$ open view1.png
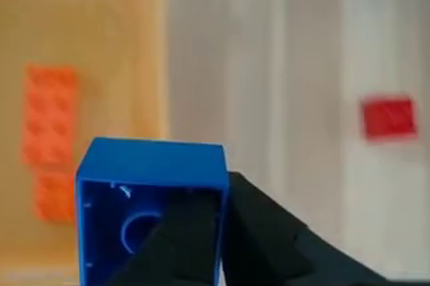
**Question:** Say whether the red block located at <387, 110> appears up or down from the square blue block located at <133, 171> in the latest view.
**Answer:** up

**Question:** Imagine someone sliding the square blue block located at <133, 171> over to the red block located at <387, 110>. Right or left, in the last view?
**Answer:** right

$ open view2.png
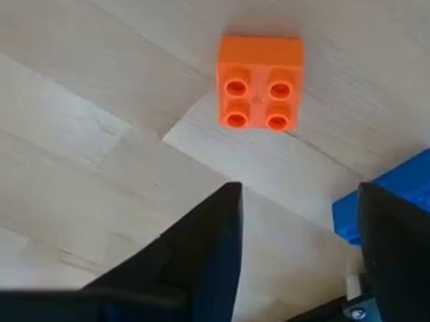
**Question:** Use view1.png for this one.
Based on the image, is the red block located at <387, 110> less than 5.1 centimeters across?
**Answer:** yes

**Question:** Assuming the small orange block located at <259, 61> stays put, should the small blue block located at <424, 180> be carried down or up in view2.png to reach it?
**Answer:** up

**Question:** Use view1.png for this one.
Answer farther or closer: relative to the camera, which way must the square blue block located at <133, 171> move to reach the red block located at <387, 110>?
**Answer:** farther

